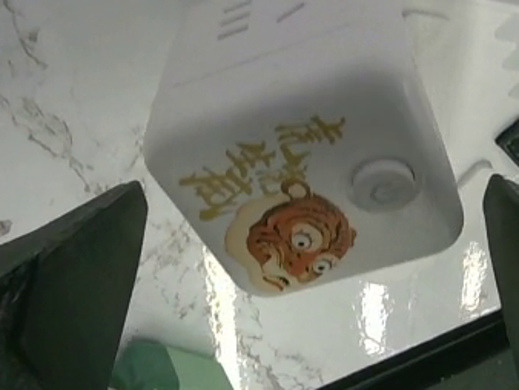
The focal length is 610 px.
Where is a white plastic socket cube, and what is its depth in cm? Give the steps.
Pixel: (295, 146)
Edges: (154, 176), (423, 90)
Size in the image = sqrt((423 - 154)**2 + (176 - 90)**2) = 282 px
Physical size ~ 5.0 cm
Depth = focal length * physical size / size in the image = 610 * 5.0 / 282 = 10.8 cm
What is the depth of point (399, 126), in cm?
10.6
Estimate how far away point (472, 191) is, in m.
0.218
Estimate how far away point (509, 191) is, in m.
0.133
